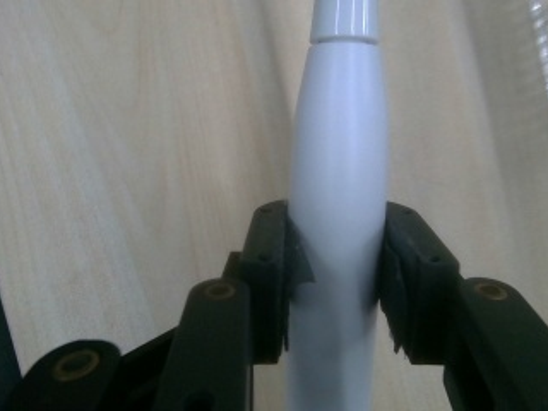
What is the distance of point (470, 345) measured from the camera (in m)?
0.059

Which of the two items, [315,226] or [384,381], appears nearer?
[315,226]

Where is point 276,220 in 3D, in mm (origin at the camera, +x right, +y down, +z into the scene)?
(1, 3, 90)

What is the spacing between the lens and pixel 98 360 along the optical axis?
6.0 centimetres

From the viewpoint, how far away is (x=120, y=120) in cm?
14.2

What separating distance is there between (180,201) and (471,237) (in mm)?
116

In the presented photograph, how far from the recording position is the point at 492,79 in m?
0.141

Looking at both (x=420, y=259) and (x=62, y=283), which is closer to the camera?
(x=420, y=259)

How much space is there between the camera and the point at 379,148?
8.2 centimetres

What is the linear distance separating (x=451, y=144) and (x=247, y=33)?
0.090 m

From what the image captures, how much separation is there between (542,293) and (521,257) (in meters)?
0.018

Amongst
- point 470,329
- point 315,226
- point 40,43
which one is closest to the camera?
point 470,329

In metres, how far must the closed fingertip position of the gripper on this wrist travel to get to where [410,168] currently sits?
0.053

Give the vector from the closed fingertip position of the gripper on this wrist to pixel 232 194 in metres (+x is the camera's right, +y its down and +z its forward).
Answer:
(-0.032, -0.011, 0.032)

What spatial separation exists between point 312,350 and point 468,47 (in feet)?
0.420

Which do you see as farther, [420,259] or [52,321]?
[52,321]

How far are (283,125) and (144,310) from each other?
0.292 ft

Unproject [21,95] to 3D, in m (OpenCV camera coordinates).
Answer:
(-0.093, -0.041, 0.142)

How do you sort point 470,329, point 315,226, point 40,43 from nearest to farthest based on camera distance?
point 470,329 < point 315,226 < point 40,43

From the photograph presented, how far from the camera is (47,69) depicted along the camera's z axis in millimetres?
141

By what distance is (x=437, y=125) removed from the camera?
14.2cm

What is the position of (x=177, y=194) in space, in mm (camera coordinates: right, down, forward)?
(-36, -4, 144)

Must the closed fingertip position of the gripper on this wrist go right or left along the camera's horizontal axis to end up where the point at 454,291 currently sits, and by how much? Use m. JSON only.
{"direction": "right", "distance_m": 0.018}

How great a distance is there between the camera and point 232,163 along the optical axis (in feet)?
0.470

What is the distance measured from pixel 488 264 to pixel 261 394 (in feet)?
0.339

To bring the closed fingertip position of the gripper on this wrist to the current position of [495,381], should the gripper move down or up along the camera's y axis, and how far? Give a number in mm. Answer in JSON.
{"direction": "down", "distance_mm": 19}

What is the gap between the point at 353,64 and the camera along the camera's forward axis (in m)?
0.078
